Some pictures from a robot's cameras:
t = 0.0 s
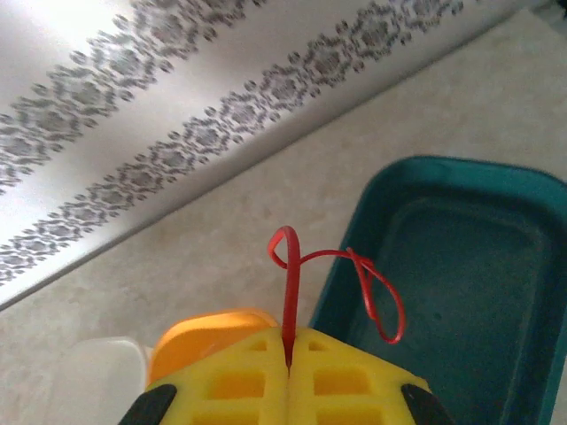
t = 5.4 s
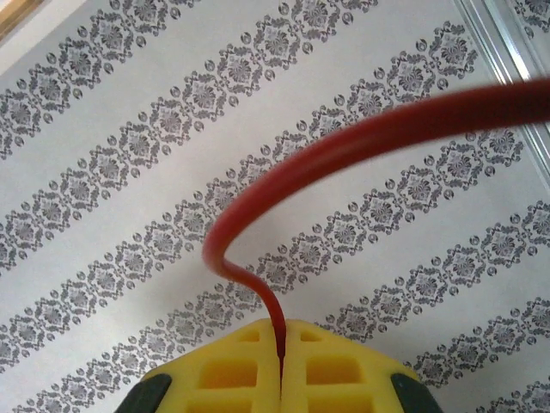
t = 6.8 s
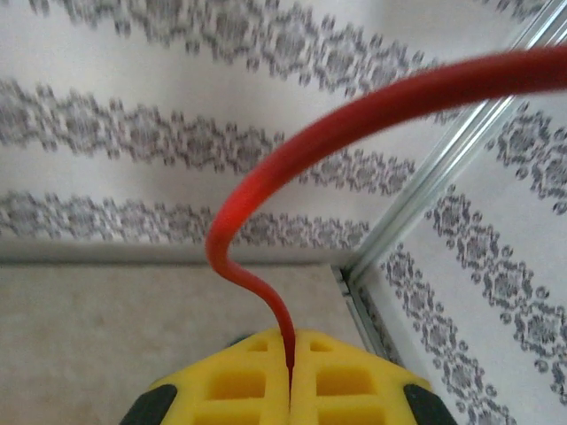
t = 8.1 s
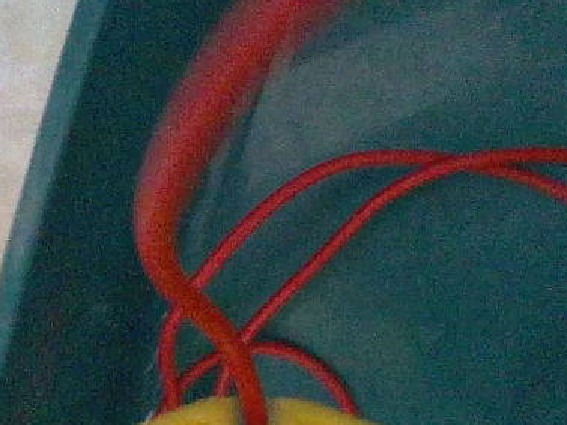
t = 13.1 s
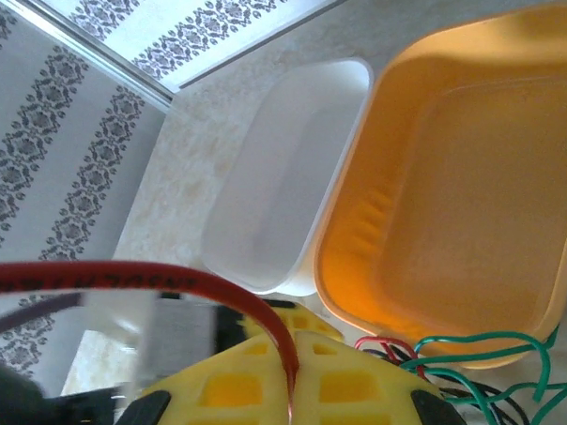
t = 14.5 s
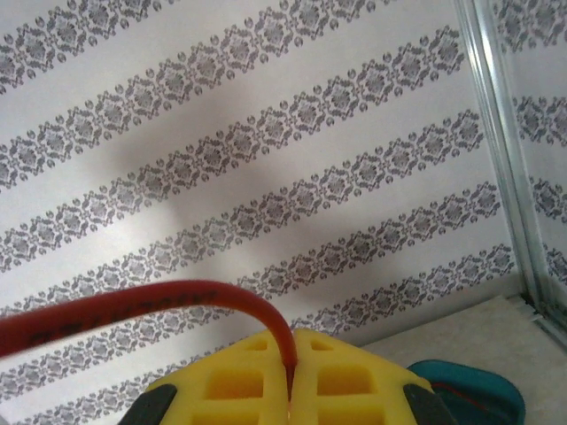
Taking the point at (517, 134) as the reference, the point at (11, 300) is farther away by 16.2 centimetres.
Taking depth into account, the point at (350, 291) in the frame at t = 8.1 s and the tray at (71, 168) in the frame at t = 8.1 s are 8.1 centimetres apart.
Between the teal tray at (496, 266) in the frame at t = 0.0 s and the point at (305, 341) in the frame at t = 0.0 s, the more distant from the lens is the teal tray at (496, 266) in the frame at t = 0.0 s.
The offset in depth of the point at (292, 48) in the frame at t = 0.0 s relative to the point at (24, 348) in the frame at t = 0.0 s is -20.7 centimetres.
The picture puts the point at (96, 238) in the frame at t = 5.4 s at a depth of 52.0 centimetres.
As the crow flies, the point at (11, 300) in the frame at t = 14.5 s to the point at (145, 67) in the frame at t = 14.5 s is 55.2 centimetres.
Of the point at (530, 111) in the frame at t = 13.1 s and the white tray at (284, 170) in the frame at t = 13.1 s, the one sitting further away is the white tray at (284, 170) in the frame at t = 13.1 s.
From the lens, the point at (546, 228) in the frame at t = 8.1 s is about 14.7 centimetres away.
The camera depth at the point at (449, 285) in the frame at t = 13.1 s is 27.7 centimetres.
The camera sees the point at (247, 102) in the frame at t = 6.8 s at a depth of 37.6 centimetres.
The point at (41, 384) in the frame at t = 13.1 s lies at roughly 67.9 centimetres from the camera.
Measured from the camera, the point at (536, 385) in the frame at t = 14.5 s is 50.5 centimetres away.
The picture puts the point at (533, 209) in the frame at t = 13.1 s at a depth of 25.6 centimetres.
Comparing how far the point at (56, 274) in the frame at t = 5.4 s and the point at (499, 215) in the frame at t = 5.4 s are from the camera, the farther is the point at (56, 274) in the frame at t = 5.4 s.
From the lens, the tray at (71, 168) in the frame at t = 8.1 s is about 10.3 centimetres away.
